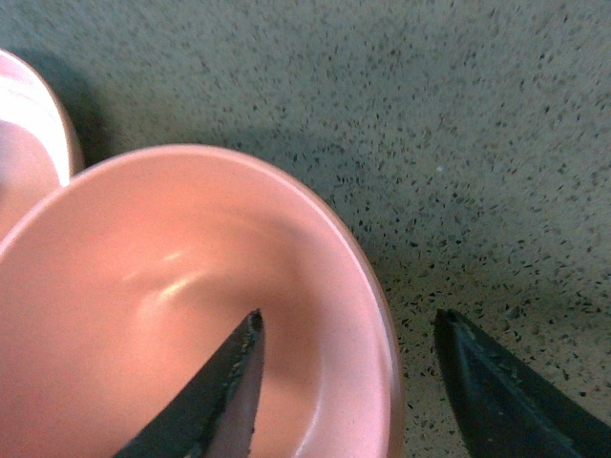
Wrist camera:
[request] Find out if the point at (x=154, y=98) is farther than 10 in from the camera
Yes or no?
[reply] No.
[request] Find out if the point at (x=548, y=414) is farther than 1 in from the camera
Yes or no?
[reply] Yes.
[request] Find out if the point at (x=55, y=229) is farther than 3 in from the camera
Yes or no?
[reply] Yes.
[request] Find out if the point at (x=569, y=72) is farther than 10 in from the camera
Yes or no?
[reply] No.
